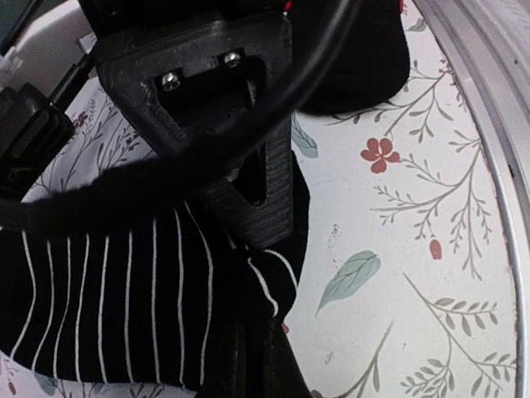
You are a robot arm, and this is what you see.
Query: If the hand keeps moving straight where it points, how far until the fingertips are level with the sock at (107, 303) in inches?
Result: 0.6 in
